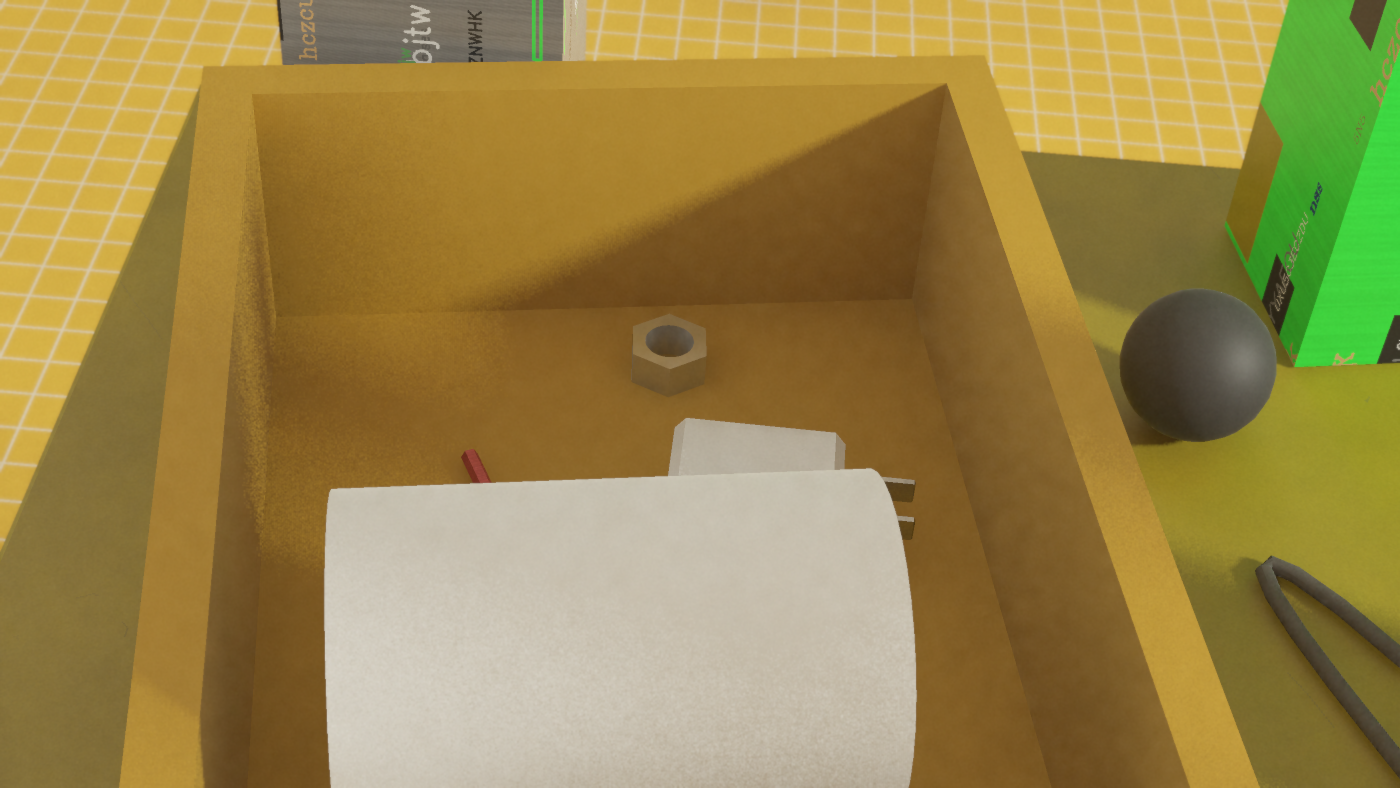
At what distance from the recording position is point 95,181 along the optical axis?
202.4 centimetres

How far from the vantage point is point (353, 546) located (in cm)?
36.9

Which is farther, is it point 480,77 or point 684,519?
point 480,77

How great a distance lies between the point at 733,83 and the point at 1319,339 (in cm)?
17.7

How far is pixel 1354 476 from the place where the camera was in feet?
1.780

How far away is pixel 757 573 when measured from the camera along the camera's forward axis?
14.62 inches

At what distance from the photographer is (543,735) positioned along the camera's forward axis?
36.3 cm

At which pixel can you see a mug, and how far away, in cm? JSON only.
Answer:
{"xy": [620, 634], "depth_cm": 36.5}

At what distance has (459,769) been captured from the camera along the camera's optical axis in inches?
14.32

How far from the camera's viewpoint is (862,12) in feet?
7.639

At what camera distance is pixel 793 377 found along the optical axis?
55.5cm

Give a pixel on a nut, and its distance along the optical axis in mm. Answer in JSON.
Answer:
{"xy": [672, 342], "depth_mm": 556}

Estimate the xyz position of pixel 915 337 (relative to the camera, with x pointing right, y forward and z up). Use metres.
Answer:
(0.059, 0.569, 0.015)

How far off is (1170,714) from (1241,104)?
1.951m

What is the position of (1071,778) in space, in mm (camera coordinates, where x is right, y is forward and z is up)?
(79, 444, -82)

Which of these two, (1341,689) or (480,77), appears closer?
(1341,689)

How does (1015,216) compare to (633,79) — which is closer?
(1015,216)

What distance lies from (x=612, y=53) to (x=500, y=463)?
5.768 ft

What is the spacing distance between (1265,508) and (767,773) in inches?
8.30
